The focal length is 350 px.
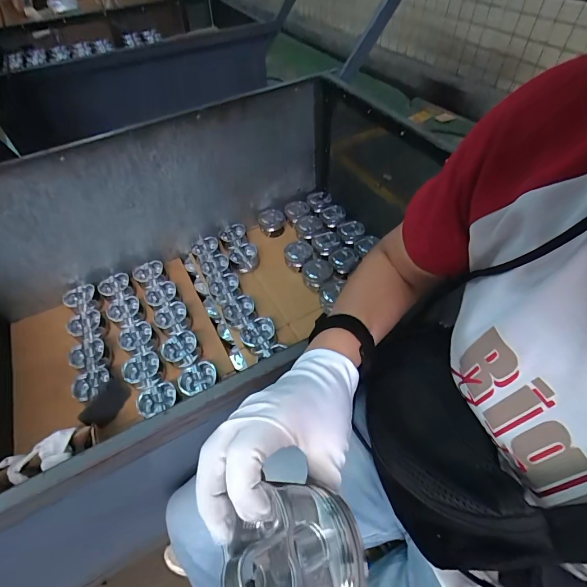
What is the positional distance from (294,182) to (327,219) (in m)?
0.16

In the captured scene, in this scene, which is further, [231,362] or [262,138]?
[262,138]

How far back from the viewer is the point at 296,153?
104.6 cm

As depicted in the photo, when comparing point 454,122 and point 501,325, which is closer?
point 501,325

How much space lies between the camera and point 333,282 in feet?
3.03

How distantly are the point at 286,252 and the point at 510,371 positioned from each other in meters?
0.81

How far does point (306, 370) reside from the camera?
28.5cm

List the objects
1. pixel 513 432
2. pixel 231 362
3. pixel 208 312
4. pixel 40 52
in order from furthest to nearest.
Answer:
pixel 40 52 > pixel 208 312 > pixel 231 362 > pixel 513 432

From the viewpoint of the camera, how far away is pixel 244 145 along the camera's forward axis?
37.81 inches

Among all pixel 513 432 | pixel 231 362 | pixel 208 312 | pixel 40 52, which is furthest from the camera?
pixel 40 52

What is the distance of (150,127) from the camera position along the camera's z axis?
796mm

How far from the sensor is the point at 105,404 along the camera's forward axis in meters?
0.78

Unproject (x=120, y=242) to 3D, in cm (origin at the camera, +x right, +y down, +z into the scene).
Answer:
(-48.2, -14.2, 98.6)

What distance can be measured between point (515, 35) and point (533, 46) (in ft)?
0.87

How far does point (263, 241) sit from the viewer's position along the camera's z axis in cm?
111.4

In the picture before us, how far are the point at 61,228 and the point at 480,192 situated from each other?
952mm

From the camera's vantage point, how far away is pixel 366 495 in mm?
421

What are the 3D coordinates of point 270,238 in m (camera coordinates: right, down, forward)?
(-0.074, -0.174, 1.123)

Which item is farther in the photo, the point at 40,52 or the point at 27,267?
the point at 40,52

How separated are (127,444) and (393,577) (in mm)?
334

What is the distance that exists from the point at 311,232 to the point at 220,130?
0.37m

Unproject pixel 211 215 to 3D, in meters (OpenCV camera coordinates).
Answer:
(-0.247, -0.237, 1.069)

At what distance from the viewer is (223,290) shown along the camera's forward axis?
952mm
